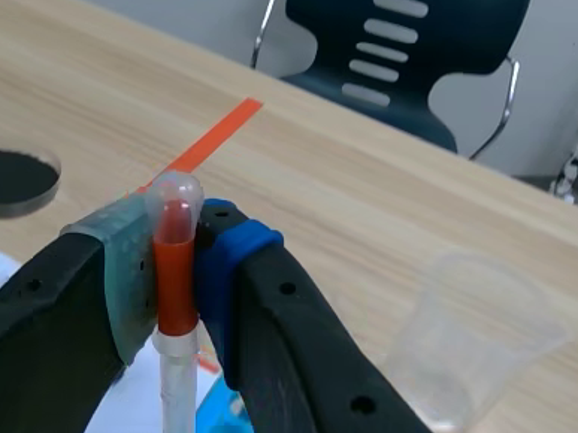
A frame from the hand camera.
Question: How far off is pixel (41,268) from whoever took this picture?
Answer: ~0.085 m

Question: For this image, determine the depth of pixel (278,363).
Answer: ~0.077 m

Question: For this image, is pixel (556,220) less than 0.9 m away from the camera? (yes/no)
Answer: Yes

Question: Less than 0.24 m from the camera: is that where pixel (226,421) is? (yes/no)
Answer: No

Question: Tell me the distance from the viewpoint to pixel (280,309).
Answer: ~0.081 m

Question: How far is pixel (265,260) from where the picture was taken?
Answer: ~0.093 m

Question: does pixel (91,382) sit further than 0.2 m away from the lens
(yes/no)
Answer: No

